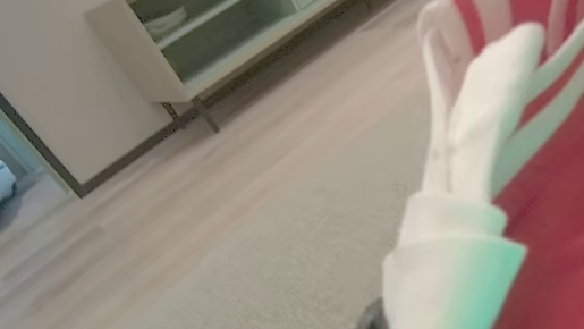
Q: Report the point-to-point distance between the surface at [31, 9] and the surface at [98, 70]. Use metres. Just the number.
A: 0.26
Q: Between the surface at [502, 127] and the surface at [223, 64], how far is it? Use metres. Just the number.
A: 2.15
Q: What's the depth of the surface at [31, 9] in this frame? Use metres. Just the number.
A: 2.14
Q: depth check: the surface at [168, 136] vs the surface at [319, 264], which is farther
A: surface at [168, 136]
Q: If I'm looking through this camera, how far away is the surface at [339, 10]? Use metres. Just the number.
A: 2.76
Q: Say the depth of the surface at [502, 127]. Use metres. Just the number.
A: 0.09
